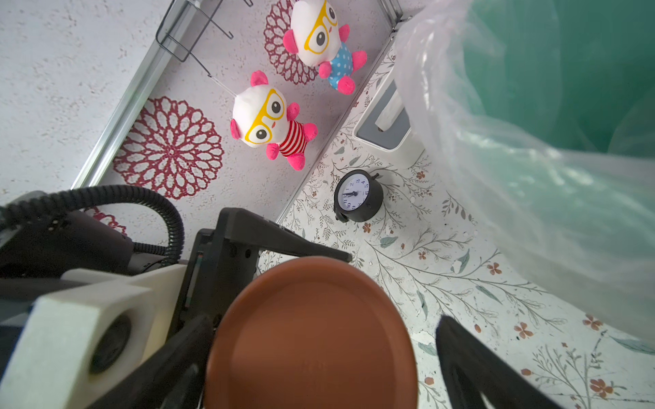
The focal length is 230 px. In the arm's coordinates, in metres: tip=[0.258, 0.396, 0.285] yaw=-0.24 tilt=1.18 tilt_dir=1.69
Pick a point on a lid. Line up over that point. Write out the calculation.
Lid: pixel (311, 336)
Where the gripper would land: (326, 330)
Offset right in the image ≈ 0.004 m
Offset up in the image ≈ -0.003 m
Image right, in the arm's axes = (cos(yaw), sin(yaw)) = (cos(-0.24), sin(-0.24)) = (0.971, -0.238)
Image up, in the arm's axes = (-sin(yaw), cos(yaw)) = (0.238, 0.971)
Move = offset right × image right + offset up × image up = 0.004 × (0.971, -0.238) + (-0.003) × (0.238, 0.971) = (0.003, -0.004) m
Target = tip + move = (0.258, 0.396) + (0.003, -0.004) = (0.261, 0.392) m
Distance to move = √(0.003² + (-0.004)²) = 0.005 m
Already lined up (within 0.02 m)? 0.005 < 0.02, so yes
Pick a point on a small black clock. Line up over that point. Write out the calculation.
Small black clock: pixel (358, 197)
Where the gripper would land: (326, 330)
Offset right in the image ≈ -0.113 m (as if seen from straight overhead; perspective puts the point's pixel right of the landing spot)
Offset up in the image ≈ 0.227 m
Image right, in the arm's axes = (cos(yaw), sin(yaw)) = (cos(-0.24), sin(-0.24)) = (0.971, -0.238)
Image up, in the arm's axes = (-sin(yaw), cos(yaw)) = (0.238, 0.971)
Move = offset right × image right + offset up × image up = -0.113 × (0.971, -0.238) + 0.227 × (0.238, 0.971) = (-0.056, 0.247) m
Target = tip + move = (0.258, 0.396) + (-0.056, 0.247) = (0.202, 0.643) m
Distance to move = √((-0.056)² + 0.247²) = 0.253 m
Already lined up (within 0.02 m)? 0.253 ≥ 0.02, so no
